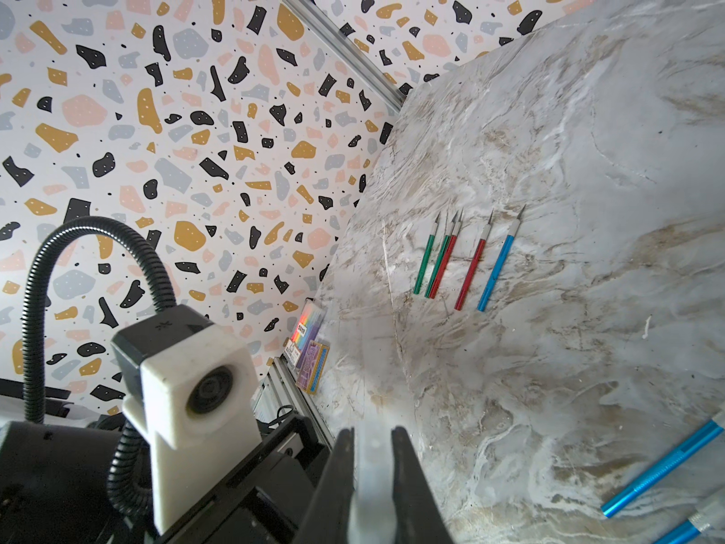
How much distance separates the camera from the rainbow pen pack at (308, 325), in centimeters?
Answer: The distance between the lens and the rainbow pen pack at (308, 325) is 70.0 cm.
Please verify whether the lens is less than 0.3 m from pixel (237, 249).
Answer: no
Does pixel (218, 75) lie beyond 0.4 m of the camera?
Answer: yes
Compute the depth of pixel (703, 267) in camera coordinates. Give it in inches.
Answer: The camera is separated from pixel (703, 267) by 8.8 in.
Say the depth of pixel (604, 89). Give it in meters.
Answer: Looking through the camera, pixel (604, 89) is about 0.345 m away.
